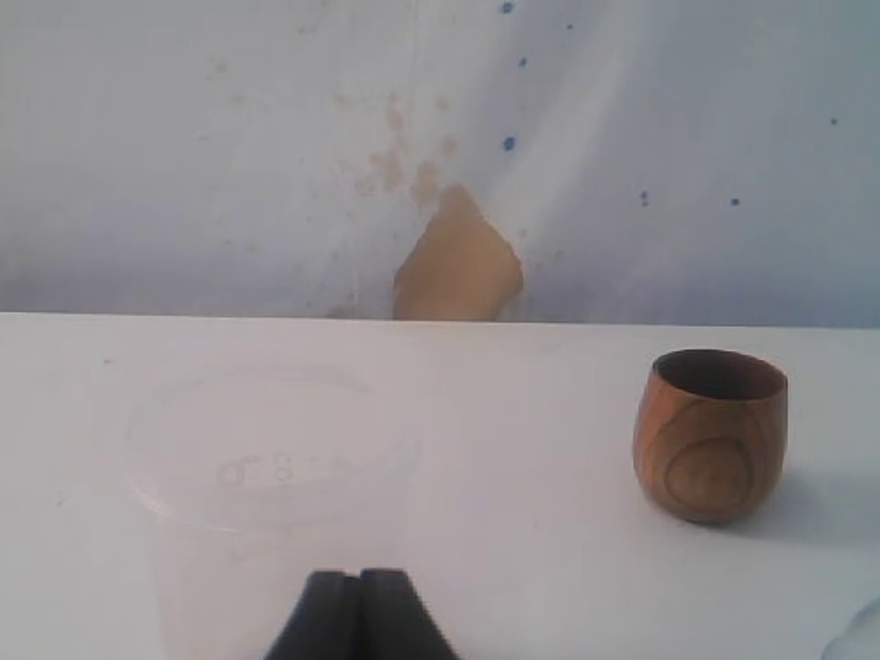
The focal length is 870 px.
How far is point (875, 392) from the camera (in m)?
0.611
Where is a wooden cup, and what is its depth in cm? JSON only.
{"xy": [710, 433], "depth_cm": 43.6}
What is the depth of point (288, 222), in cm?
76.6
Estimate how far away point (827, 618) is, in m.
0.400
